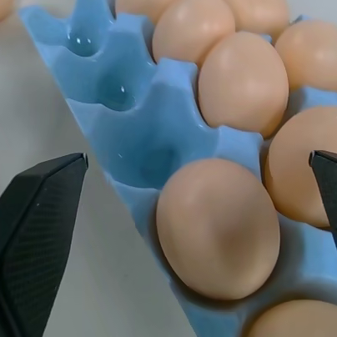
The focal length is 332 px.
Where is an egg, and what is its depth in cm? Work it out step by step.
Location: (217, 228)
Opposite edges: (183, 166), (254, 291)
Span in the image = sqrt((254 - 183)^2 + (291 - 166)^2) = 144 px
True span: about 4.6 cm
Distance = focal length * true span / span in the image = 332 * 4.6 / 144 = 10.6 cm
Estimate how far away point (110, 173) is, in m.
0.131
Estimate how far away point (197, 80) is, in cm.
15.7
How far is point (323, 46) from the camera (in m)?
0.160
